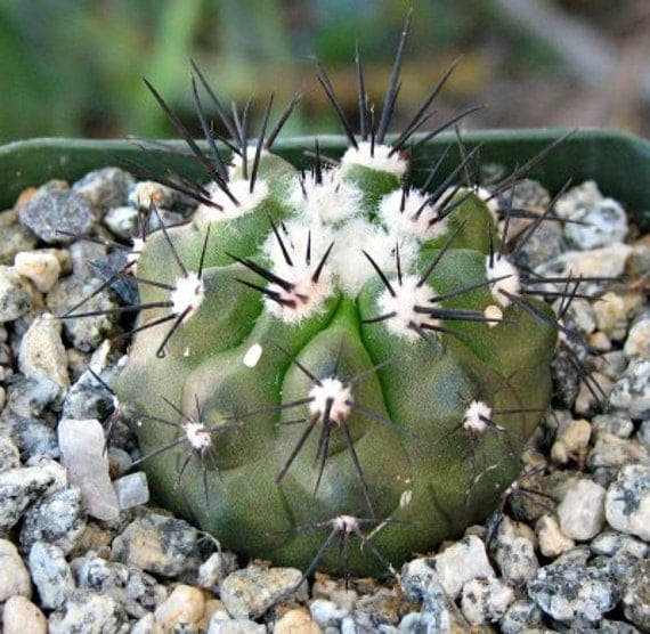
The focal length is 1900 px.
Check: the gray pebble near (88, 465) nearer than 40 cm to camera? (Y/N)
Y
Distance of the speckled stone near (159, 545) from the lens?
22.5 cm
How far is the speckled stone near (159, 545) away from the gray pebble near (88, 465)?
1.3 cm
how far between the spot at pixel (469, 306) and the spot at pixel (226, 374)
3.0 cm
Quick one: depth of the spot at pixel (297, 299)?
21.4 cm
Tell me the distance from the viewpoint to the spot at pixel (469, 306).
22.2 cm
